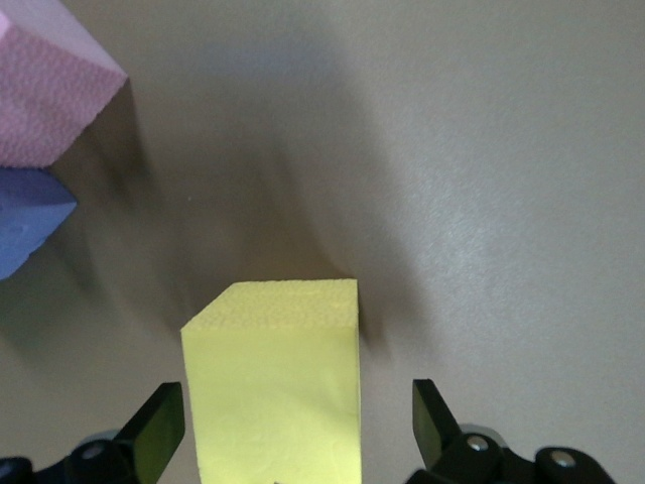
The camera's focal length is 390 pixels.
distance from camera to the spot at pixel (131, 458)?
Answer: roughly 4.3 inches
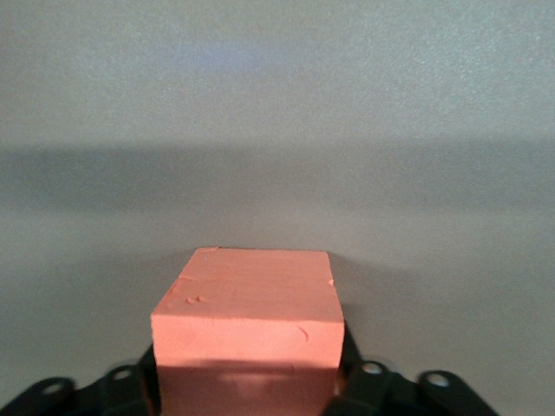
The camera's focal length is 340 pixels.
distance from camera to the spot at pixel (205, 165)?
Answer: roughly 5.9 inches
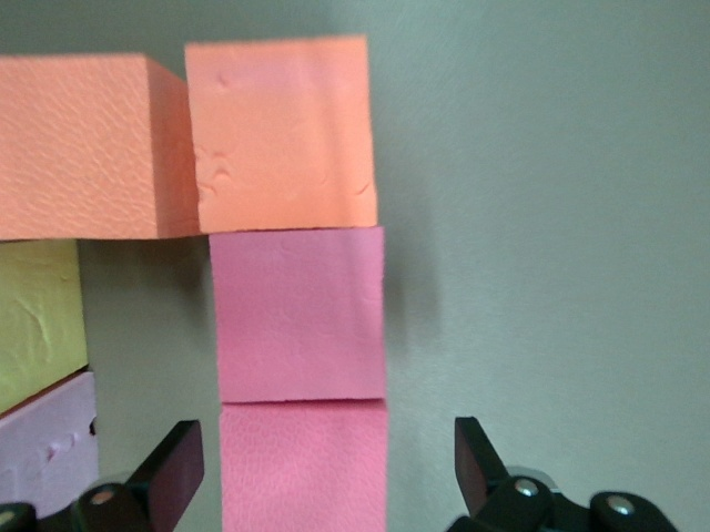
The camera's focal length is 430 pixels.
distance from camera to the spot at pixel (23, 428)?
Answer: roughly 6.7 inches
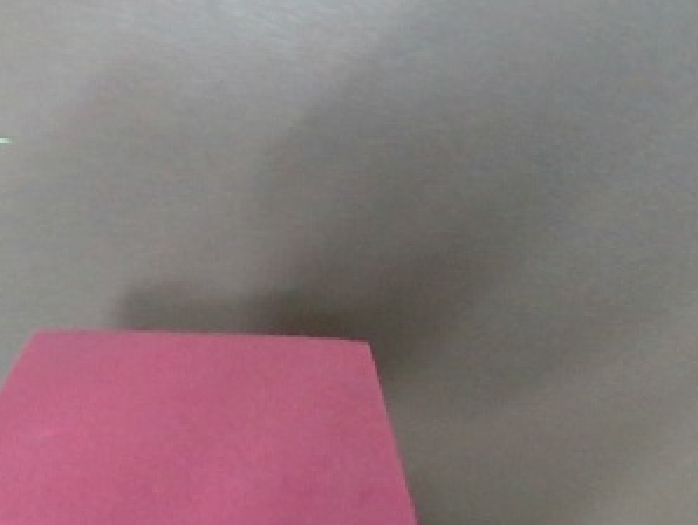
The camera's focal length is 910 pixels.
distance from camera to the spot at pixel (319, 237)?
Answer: roughly 8.4 inches
